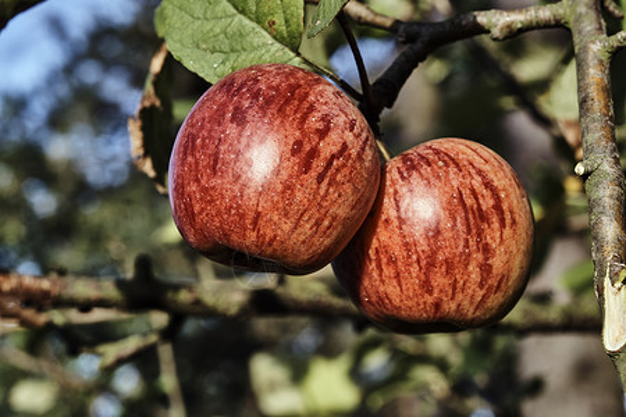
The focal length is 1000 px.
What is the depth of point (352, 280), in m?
0.37
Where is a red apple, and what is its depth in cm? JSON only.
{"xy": [271, 170], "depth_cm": 32.2}
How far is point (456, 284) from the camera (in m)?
0.35
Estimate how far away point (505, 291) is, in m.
0.35
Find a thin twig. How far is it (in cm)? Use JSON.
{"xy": [358, 61], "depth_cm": 35.0}
